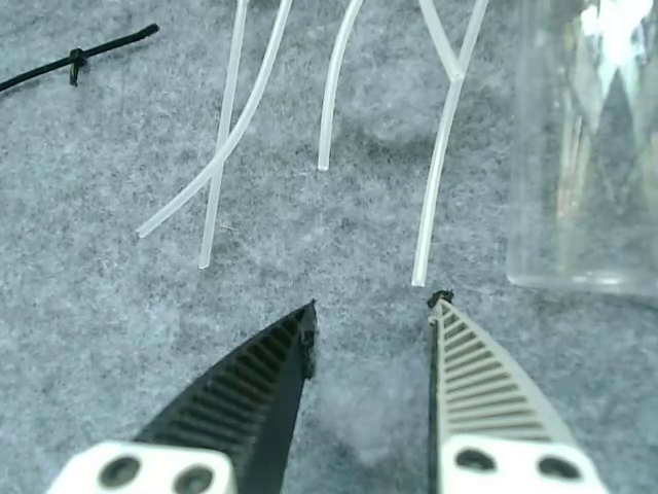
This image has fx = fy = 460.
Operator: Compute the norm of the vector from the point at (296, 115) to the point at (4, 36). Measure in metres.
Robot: 0.133 metres
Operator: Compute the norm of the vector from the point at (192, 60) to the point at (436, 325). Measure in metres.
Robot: 0.117 metres
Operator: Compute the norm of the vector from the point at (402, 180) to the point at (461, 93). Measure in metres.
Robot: 0.029 metres
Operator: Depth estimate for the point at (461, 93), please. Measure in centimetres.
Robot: 13.0 centimetres
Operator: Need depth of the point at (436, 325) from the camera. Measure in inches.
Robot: 4.6 inches
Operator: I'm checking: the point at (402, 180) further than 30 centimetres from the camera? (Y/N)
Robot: N
